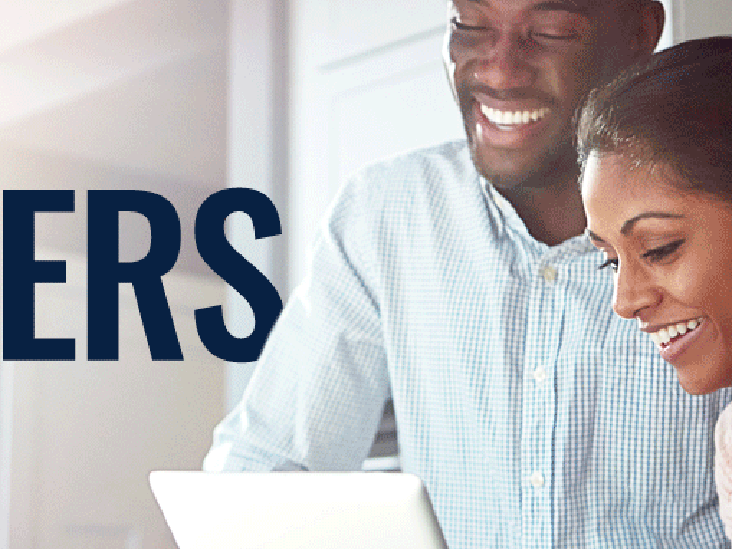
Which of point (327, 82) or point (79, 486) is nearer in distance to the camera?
point (327, 82)

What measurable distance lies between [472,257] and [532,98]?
19 cm

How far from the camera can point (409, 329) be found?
159 cm

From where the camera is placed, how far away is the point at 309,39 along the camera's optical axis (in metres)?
2.89

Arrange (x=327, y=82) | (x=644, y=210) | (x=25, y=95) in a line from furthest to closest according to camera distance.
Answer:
(x=25, y=95) > (x=327, y=82) > (x=644, y=210)

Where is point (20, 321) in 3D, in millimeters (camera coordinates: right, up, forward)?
(-1087, -147, 4457)

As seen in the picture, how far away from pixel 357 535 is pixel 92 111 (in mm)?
3813

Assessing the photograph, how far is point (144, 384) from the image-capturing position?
186 inches

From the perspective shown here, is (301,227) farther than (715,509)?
Yes

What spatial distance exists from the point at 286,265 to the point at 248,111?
0.34 metres

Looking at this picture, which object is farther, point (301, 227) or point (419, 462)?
point (301, 227)

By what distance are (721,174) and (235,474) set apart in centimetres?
44

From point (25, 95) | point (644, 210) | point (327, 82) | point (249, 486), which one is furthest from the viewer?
point (25, 95)

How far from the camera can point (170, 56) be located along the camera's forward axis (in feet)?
13.3

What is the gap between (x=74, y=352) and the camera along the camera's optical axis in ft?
14.8

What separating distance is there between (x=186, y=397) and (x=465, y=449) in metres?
3.40

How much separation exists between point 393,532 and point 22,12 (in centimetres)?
344

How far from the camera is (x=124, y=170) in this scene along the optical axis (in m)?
4.92

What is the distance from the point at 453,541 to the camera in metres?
1.54

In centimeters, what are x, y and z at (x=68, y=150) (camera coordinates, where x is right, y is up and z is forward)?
(-98, 41, 465)

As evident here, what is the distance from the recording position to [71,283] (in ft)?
15.3

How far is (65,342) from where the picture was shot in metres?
4.55

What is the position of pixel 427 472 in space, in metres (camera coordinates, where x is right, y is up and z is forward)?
(0.07, -0.21, 1.56)
